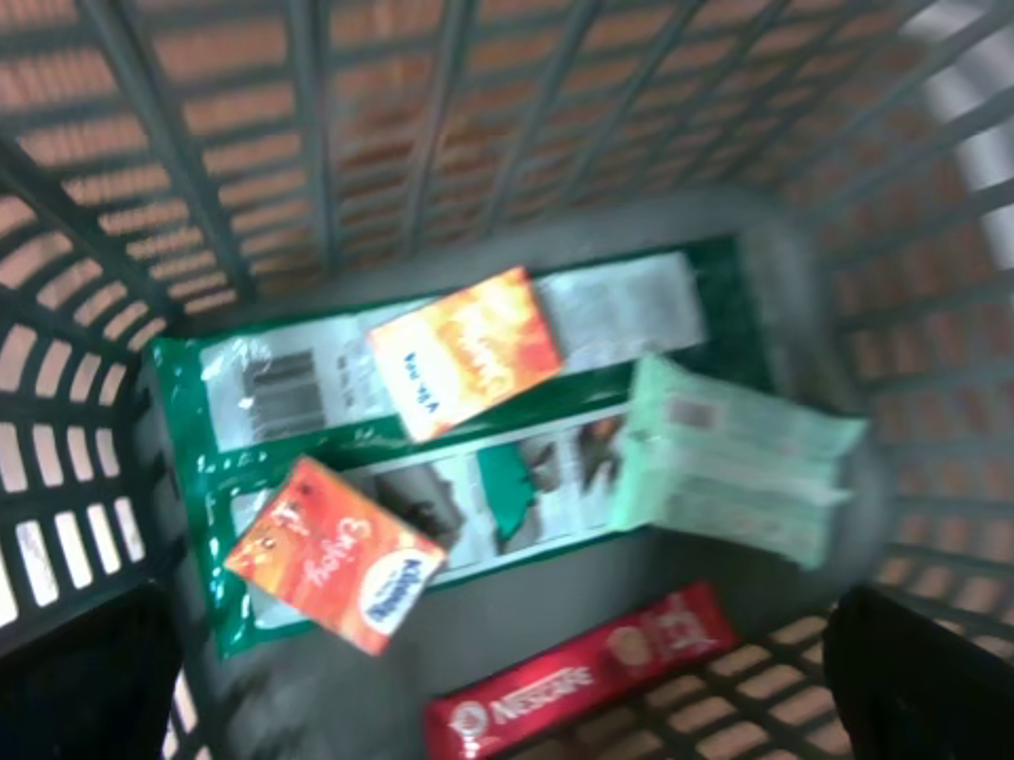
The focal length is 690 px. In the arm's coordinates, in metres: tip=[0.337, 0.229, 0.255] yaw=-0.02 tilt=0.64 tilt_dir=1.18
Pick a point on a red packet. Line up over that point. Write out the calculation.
Red packet: pixel (330, 552)
Going straight down, the gripper lands at: (372, 524)
Gap right in the image ~ -0.016 m
Gap up in the image ~ -0.011 m
Image right, in the arm's axes = (cos(yaw), sin(yaw)) = (cos(-0.02), sin(-0.02)) = (1.000, -0.020)
Image up, in the arm's axes = (-sin(yaw), cos(yaw)) = (0.020, 1.000)
Move = gap right * image right + gap up * image up = -0.016 * (1.000, -0.020) + (-0.011) * (0.020, 1.000) = (-0.016, -0.011) m
Target = tip + move = (0.337, 0.229) + (-0.016, -0.011) = (0.321, 0.218) m
Length of the move = sqrt((-0.016)**2 + (-0.011)**2) = 0.019 m
Lined up before the move (within 0.02 m)? 0.019 < 0.02, so yes
